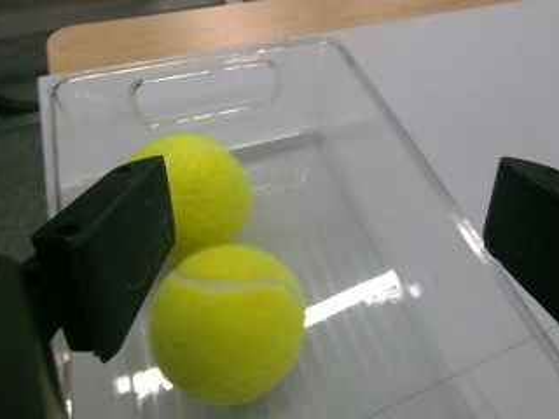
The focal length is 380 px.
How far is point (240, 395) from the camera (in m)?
0.153
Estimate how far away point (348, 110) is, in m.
0.230
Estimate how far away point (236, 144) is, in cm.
26.3
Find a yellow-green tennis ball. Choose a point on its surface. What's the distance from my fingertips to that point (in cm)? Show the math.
Where the fingertips would meet: pixel (322, 193), depth: about 10.8 cm
Yellow-green tennis ball: pixel (227, 329), depth: about 14.3 cm
Forward = object depth - fingertip depth = 14.3 - 10.8 = 3.5 cm
Right of the fingertips: about -3.4 cm
Down from the fingertips: about 5.0 cm
Total distance = sqrt(forward^2 + right^2 + down^2) = sqrt(3.5^2 + (-3.4)^2 + 5.0^2) = 7.0 cm
